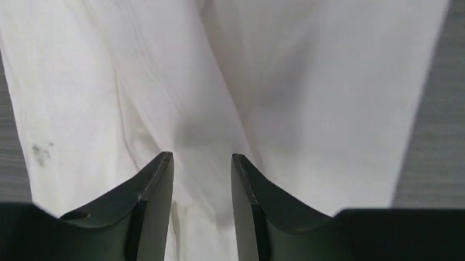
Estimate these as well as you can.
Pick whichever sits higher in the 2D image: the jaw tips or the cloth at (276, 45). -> The cloth at (276, 45).
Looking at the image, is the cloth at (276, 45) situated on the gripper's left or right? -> Right.
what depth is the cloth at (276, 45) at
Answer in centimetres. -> Approximately 14.6 centimetres.
